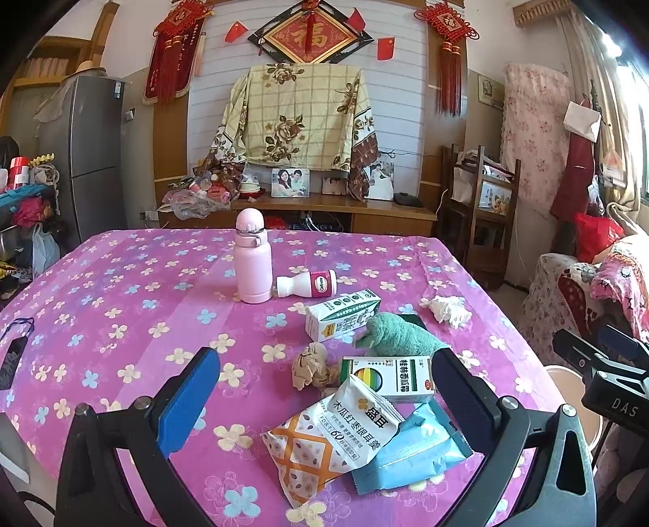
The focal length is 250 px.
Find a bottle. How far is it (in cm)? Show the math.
Location: (253, 264)
Endpoints: (234, 256), (271, 254)
Size in pixels = √((271 - 234)² + (256 - 254)²) = 37 px
True size ≈ 6.3 cm
Distance = focal length · true size / size in pixels = 250 · 6.3 / 37 = 42.6 cm
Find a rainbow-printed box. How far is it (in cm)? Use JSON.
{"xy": [404, 379], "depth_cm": 23.9}
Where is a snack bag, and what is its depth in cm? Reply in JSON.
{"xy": [339, 434], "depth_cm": 19.6}
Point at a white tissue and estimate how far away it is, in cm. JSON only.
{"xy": [447, 308], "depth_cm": 40.9}
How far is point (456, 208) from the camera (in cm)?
141.6
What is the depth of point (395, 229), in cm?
149.2
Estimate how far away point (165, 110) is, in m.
1.277
